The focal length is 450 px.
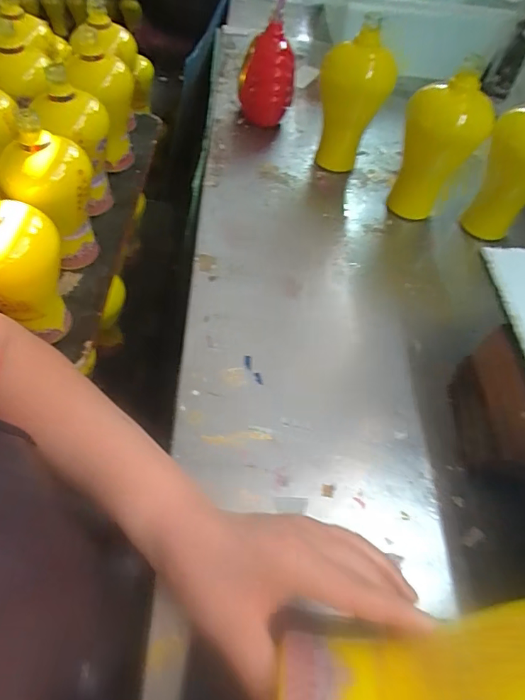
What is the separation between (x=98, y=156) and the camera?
627mm

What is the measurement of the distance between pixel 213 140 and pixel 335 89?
0.22 m

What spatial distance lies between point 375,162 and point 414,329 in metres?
0.37

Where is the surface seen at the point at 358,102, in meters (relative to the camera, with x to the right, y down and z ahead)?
(0.143, -0.370, 0.666)

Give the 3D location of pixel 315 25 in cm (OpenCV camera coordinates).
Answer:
(14.0, -85.9, 116.7)

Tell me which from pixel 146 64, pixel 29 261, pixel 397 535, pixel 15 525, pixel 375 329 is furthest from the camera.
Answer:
pixel 146 64

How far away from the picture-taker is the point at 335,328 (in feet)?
1.76

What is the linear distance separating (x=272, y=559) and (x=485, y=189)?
1.926ft

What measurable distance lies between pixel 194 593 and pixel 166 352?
69.9 cm

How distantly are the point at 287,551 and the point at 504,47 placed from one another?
104.2 centimetres

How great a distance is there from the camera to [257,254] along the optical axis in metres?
0.61

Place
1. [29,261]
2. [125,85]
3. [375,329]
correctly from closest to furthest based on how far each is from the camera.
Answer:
[29,261]
[375,329]
[125,85]

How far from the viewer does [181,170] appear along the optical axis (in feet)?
4.06

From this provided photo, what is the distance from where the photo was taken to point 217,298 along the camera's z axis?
21.74 inches

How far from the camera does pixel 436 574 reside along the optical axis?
0.40 meters

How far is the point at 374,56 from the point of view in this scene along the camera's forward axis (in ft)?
1.98

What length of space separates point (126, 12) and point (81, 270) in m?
1.46

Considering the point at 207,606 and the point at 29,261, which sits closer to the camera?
the point at 207,606

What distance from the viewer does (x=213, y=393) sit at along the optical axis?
0.47 meters

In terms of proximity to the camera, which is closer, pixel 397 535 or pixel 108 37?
pixel 397 535

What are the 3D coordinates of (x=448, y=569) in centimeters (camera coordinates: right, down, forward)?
(15.8, 18.7, 40.5)

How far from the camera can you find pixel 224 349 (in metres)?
0.51

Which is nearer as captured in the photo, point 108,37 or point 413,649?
point 413,649
